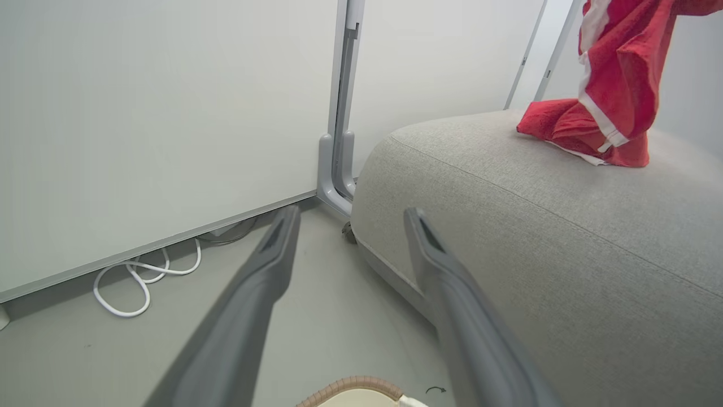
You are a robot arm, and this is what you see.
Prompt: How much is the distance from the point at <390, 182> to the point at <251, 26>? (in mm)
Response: Looks like 370 millimeters.

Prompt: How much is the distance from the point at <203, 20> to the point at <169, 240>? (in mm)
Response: Looks like 419 millimeters.

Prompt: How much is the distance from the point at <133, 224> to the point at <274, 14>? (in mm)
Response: Looks like 467 millimeters.

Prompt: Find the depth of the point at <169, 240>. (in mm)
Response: Approximately 558 millimeters.

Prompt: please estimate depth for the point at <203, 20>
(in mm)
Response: The depth is 430 millimeters.

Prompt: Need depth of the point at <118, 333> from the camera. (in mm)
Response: Maybe 452 millimeters.

